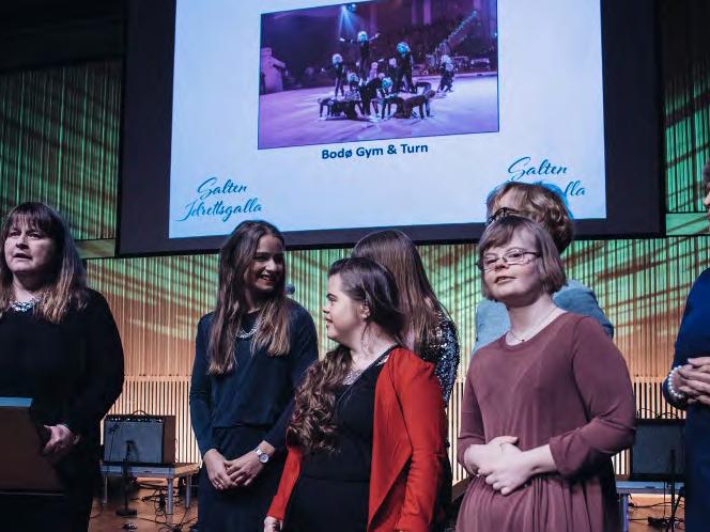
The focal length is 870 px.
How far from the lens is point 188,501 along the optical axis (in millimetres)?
5985

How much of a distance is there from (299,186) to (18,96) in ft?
12.9

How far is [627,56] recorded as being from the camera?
12.6 feet

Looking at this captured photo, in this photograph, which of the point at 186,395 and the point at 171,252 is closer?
the point at 171,252

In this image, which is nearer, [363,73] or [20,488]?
[20,488]

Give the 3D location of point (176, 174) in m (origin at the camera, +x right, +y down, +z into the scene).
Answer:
(-0.91, -0.47, 4.50)

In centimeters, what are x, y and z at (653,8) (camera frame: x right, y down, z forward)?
(134, -116, 381)

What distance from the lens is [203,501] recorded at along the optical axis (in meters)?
2.56

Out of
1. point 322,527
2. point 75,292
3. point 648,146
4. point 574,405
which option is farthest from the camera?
point 648,146

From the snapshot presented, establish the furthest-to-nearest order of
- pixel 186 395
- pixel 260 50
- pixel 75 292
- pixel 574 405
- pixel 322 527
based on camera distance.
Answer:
pixel 186 395 → pixel 260 50 → pixel 75 292 → pixel 322 527 → pixel 574 405

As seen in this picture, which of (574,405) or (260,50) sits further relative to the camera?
(260,50)

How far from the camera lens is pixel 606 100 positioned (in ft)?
12.6

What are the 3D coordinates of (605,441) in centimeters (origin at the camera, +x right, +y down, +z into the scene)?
(49, 34, 166)

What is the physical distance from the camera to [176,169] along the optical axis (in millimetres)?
4507

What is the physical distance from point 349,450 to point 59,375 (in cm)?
91

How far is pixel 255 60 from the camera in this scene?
4457 millimetres

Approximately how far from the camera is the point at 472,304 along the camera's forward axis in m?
6.29

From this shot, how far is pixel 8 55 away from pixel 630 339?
17.6 ft

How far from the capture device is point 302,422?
2.15 metres

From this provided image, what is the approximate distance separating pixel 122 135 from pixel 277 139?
2.83 feet

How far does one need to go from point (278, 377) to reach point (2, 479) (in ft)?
2.54

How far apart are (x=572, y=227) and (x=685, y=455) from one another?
0.67 m

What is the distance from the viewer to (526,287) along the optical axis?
1833mm
